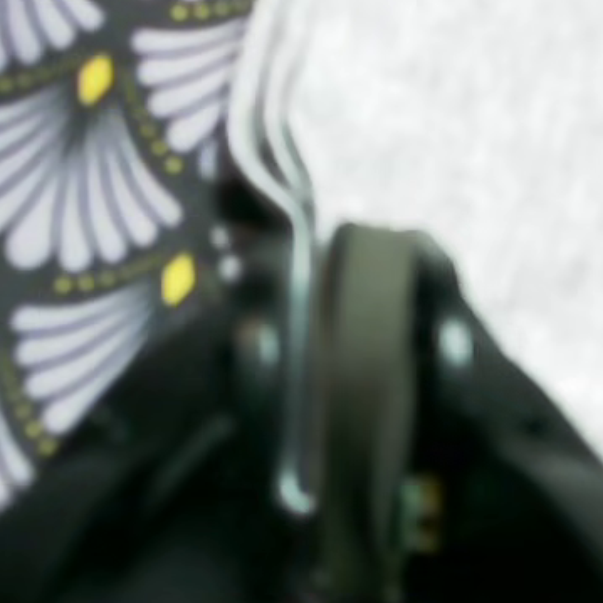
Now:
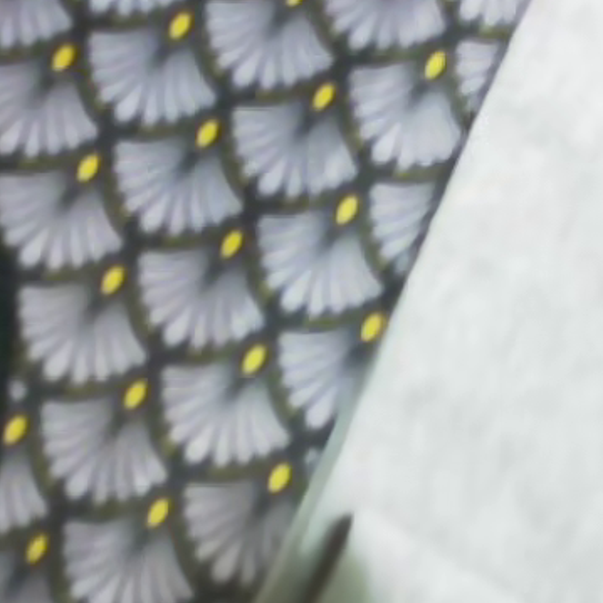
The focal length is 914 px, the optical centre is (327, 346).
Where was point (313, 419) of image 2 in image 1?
out of view
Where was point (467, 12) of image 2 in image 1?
out of view
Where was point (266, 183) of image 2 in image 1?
out of view
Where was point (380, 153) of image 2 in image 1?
out of view
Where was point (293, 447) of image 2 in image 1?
out of view
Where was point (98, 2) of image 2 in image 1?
out of view
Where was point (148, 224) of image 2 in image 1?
out of view
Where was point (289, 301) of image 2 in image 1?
out of view
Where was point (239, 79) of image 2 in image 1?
out of view
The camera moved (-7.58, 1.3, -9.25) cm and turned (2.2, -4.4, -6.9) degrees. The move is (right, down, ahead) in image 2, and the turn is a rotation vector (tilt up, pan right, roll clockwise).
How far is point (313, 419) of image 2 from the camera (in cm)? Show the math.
Match in image 1: out of view, so can't triangulate
Depth by eye ≈ 20.9 cm
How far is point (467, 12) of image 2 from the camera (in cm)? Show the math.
Match in image 1: out of view, so can't triangulate
Depth by eye ≈ 21.5 cm
